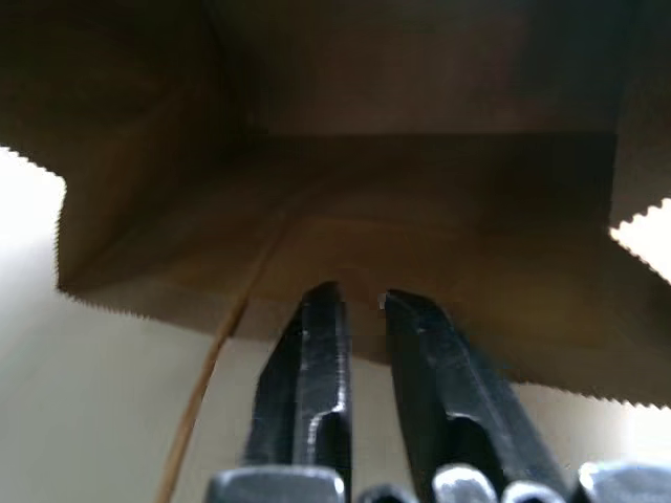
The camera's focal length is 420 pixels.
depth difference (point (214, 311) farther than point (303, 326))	5.4 cm
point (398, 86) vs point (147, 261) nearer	Point (147, 261)
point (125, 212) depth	16.1 cm
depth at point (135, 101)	15.9 cm
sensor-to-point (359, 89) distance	19.0 cm
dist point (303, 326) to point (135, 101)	13.2 cm
